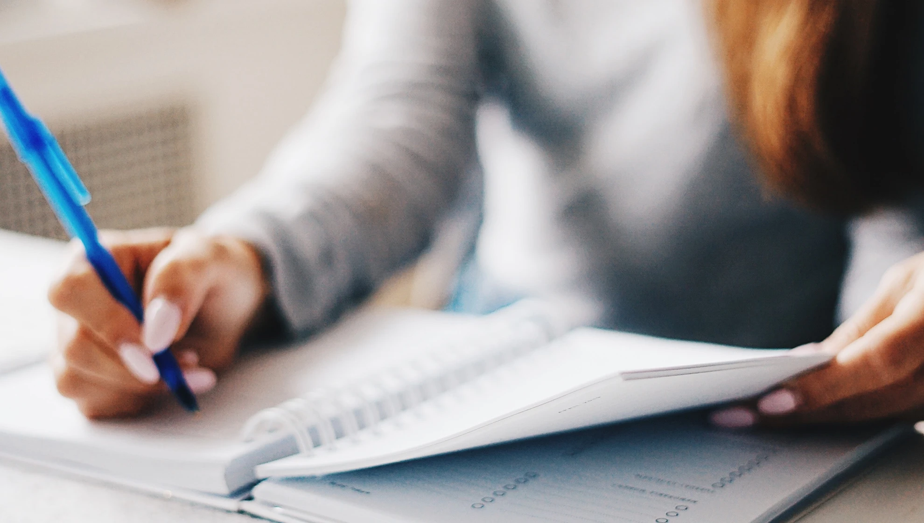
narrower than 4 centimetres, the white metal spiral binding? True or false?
true
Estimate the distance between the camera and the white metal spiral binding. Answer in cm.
48.1 centimetres
